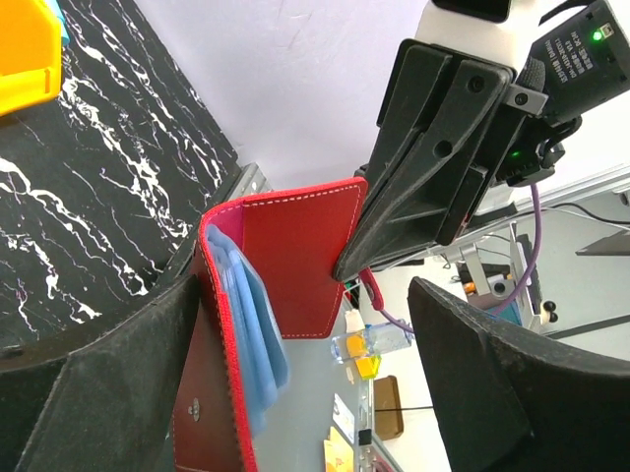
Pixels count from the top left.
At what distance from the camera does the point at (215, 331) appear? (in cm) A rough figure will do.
Somewhere near 12 cm.

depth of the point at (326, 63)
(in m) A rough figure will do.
Estimated at 0.63 m.

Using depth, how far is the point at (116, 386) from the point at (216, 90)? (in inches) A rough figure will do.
About 26 in, straight-line.

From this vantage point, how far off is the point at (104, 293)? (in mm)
That's 360 mm.

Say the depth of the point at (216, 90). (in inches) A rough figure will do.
I'd say 27 in.

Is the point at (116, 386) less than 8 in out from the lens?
Yes.

